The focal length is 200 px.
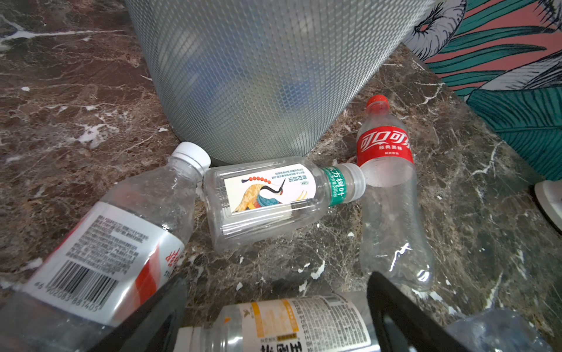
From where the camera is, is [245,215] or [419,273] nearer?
[245,215]

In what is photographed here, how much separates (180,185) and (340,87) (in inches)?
5.35

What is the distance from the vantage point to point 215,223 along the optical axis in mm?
142

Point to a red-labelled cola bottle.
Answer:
(386, 188)

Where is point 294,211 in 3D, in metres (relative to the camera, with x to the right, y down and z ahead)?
(0.015, 0.032, 0.158)

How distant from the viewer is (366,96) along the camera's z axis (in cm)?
37.6

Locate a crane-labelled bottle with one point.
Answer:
(274, 195)

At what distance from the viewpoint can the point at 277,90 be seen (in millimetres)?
134

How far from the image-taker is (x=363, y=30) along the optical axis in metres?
0.104

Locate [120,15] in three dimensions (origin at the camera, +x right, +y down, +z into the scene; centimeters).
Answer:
(-23.1, -21.4, 29.3)

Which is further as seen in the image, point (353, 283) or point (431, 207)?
point (431, 207)

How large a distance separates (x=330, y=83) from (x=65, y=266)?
0.596ft

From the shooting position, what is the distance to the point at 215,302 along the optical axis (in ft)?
0.540

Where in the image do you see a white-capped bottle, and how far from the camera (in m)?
(116, 243), 0.113 m

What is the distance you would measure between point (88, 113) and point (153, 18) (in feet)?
0.519

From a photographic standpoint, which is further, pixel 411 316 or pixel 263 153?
pixel 263 153

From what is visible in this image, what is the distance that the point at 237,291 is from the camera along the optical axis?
0.173 metres

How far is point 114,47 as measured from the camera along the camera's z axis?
10.31 inches

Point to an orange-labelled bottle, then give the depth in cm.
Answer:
(289, 323), 12.7 cm

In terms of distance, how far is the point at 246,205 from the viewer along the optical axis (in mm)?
147

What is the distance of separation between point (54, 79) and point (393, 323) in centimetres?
35.6
